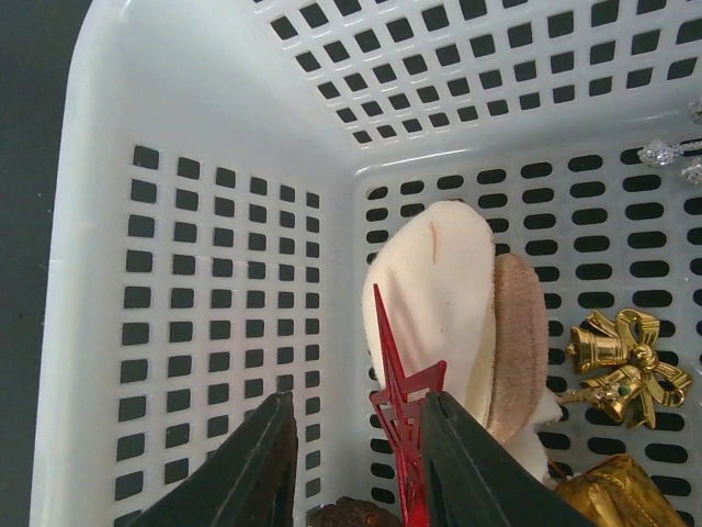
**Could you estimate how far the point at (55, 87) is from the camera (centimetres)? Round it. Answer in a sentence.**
From where the picture was taken, the point at (55, 87) is about 32 cm away.

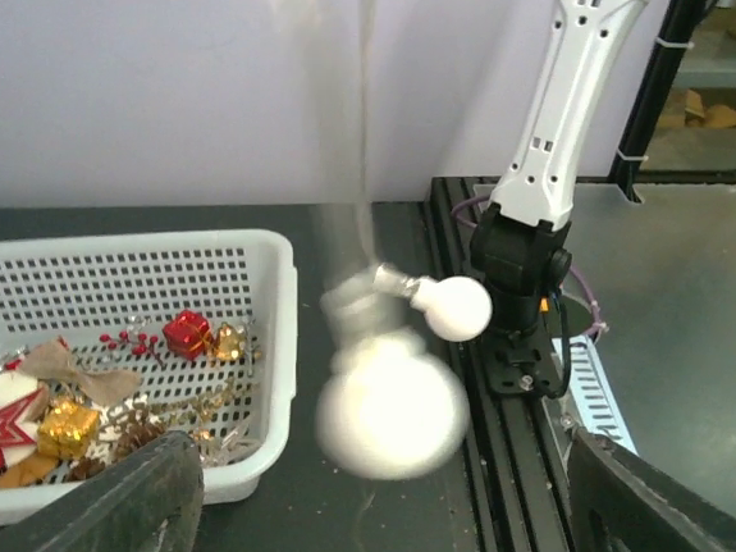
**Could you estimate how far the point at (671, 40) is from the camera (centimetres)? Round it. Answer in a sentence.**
From where the picture was taken, the point at (671, 40) is about 64 cm away.

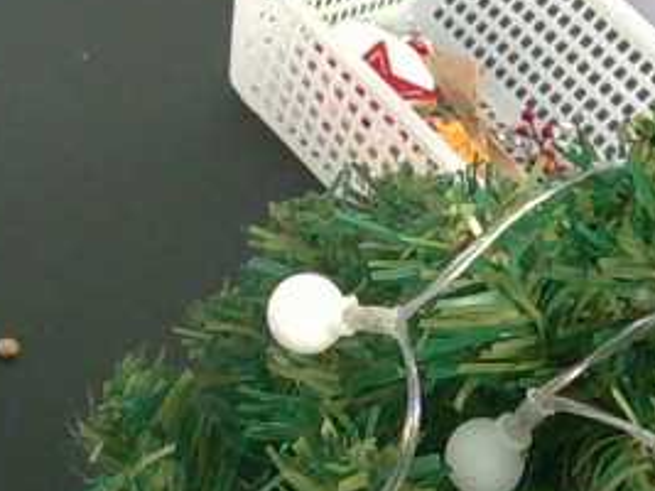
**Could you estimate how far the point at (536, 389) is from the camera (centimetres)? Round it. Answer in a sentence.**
From where the picture was taken, the point at (536, 389) is about 17 cm away.

